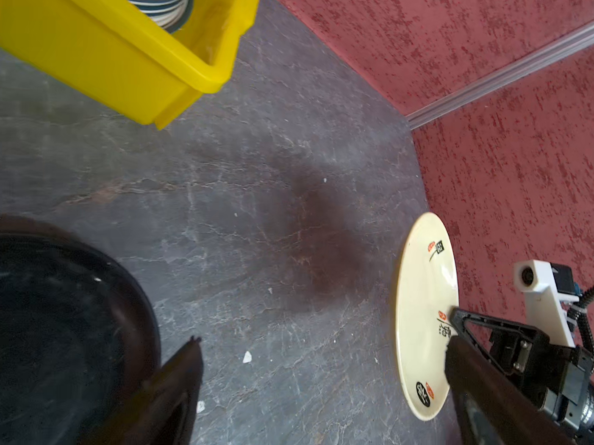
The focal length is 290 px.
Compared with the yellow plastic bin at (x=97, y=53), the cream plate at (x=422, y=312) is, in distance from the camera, farther.
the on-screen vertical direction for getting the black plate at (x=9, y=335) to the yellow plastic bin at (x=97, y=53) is up
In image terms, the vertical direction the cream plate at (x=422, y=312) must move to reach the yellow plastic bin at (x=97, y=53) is up.
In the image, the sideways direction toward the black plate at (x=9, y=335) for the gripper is left.
